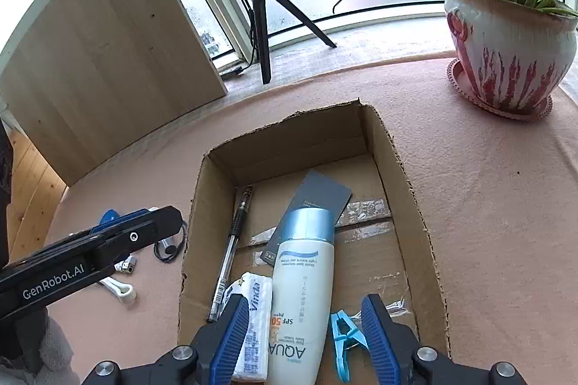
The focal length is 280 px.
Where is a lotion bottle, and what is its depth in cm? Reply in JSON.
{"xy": [306, 253], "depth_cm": 19.8}
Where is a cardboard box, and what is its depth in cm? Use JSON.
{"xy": [382, 244], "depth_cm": 21.8}
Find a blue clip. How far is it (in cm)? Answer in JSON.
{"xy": [345, 339], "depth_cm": 17.5}
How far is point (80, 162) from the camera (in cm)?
50.2
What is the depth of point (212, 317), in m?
0.200
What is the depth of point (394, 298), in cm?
19.4
